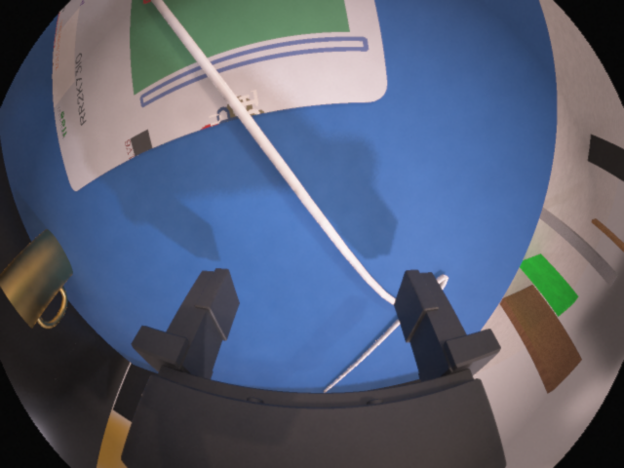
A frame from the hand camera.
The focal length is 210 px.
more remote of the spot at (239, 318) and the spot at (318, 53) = the spot at (239, 318)
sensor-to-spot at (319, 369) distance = 20.4cm
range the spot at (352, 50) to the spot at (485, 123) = 7.7cm
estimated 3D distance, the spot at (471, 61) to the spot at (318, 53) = 7.7cm
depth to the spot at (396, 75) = 6.6cm
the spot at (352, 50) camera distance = 6.1cm
